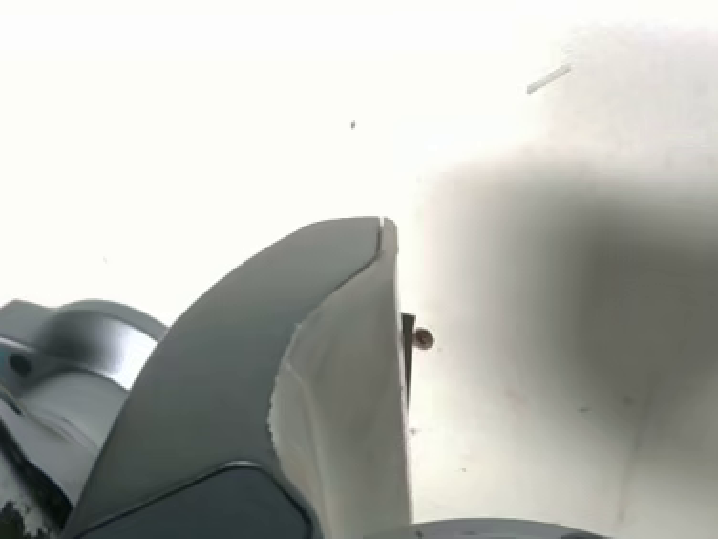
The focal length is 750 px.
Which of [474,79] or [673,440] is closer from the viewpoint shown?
[474,79]

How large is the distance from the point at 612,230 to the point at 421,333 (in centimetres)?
8.3

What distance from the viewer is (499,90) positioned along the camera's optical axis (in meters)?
0.24

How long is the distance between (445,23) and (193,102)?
0.325 ft

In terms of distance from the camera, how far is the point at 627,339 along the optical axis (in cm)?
26.6

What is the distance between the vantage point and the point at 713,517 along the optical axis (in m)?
0.28

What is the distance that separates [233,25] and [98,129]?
0.244ft

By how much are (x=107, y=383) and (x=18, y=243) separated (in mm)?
77

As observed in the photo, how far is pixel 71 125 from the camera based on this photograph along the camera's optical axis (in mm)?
302

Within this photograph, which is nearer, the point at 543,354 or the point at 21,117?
the point at 543,354

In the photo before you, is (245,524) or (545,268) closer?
(245,524)

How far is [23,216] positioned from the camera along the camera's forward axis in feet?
1.08

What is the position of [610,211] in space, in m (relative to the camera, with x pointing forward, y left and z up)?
(0.250, -0.085, 0.020)

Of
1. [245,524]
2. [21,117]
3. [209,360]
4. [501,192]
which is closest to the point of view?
[245,524]

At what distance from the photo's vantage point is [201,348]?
0.09 m

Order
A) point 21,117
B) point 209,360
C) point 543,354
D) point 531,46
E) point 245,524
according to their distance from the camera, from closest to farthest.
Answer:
point 245,524 < point 209,360 < point 531,46 < point 543,354 < point 21,117

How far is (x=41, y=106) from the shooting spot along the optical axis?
11.92 inches

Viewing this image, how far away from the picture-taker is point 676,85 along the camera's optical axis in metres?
0.23

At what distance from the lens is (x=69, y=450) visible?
0.971ft

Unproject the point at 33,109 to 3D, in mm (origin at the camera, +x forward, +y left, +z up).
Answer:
(305, 130, 64)

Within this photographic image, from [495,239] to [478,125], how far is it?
0.04 metres

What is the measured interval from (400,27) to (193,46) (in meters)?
0.08

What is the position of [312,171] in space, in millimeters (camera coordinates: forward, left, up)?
(278, 17, 36)
